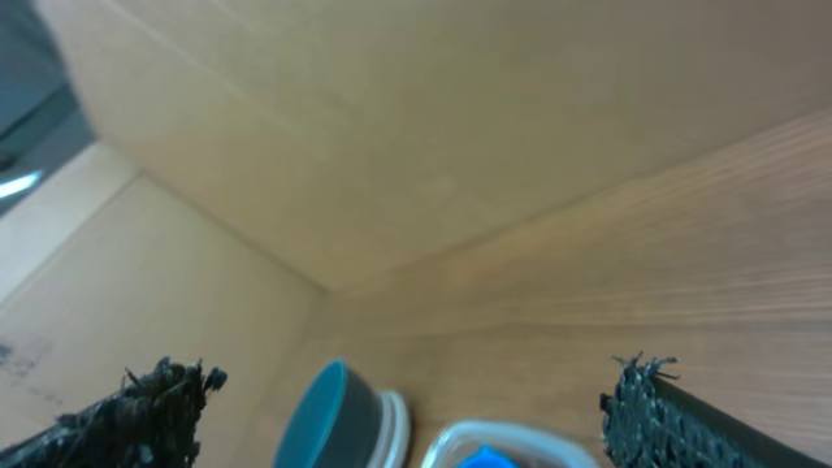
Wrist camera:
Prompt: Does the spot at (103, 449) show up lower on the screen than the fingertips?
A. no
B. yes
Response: B

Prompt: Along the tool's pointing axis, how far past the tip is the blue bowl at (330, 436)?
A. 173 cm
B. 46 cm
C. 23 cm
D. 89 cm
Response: C

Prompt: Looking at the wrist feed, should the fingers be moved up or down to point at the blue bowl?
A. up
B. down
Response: B

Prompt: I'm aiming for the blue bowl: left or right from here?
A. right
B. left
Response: B

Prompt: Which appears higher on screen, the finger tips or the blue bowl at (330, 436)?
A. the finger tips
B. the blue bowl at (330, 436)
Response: A

